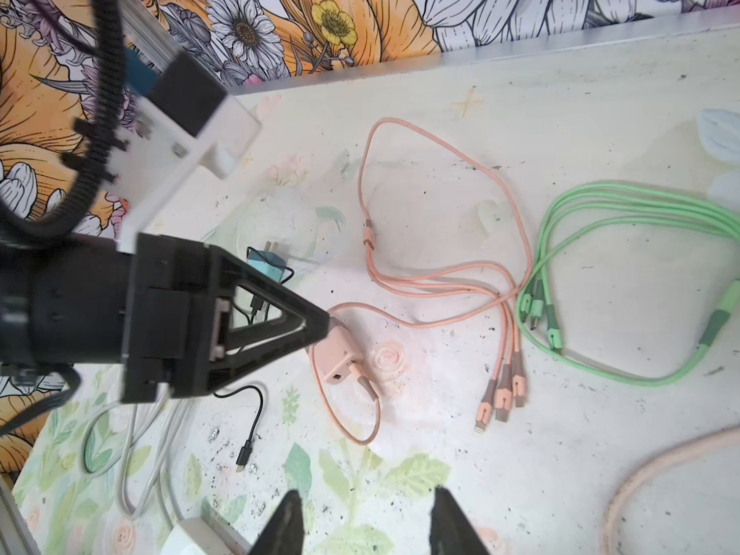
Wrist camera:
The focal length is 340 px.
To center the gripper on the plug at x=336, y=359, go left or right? Left
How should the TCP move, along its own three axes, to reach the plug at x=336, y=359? 0.024 m to the left / 0.092 m down / 0.204 m forward
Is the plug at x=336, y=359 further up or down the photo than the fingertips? Up
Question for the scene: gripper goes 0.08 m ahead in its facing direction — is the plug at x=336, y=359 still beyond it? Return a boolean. True
